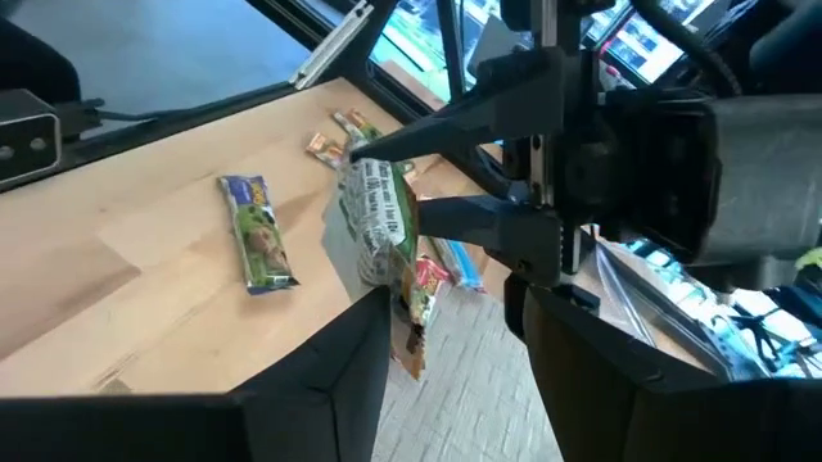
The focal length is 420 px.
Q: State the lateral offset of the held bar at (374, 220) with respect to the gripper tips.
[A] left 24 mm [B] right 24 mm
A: A
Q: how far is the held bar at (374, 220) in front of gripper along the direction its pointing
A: 24 mm
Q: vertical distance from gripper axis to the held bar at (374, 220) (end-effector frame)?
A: up 14 mm
